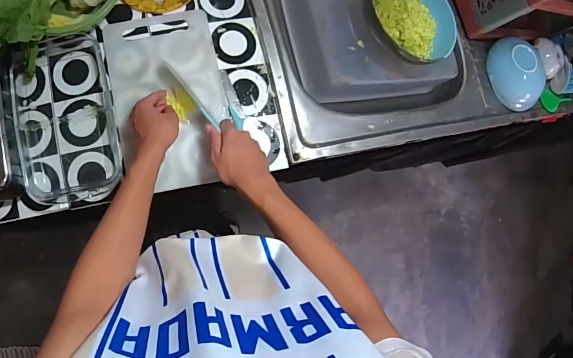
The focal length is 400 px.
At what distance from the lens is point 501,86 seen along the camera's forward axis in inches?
35.60

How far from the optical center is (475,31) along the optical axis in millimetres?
856

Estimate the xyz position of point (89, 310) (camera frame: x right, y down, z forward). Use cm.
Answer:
(-19.5, 13.5, 34.9)

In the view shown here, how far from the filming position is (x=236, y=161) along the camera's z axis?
59.6 cm

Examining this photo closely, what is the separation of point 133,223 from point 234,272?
0.476 ft

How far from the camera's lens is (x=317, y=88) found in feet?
2.596

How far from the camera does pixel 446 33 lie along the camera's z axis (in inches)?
29.66

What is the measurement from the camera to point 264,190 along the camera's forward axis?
558 mm

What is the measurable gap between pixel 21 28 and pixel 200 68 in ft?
1.071

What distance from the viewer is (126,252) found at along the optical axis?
446mm

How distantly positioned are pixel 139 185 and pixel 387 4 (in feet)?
1.918

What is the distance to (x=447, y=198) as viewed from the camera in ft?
6.069

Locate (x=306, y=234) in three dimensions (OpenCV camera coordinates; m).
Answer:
(0.027, 0.072, 0.521)

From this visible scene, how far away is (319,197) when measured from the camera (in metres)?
1.642

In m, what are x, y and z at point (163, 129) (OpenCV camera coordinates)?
(-0.181, -0.076, 0.568)
